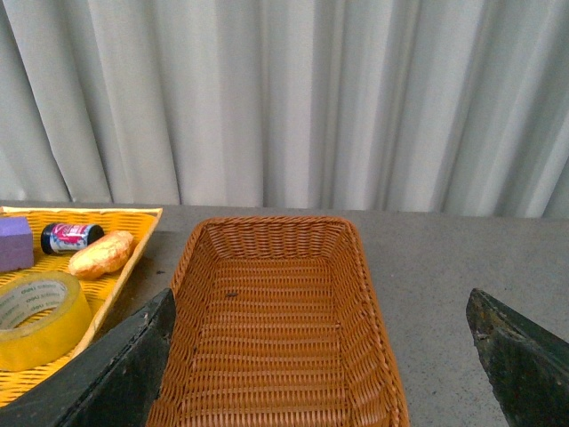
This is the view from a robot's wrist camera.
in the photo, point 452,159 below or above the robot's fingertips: above
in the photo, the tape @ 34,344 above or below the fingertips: below
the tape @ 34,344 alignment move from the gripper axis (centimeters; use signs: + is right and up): [-27, -23]
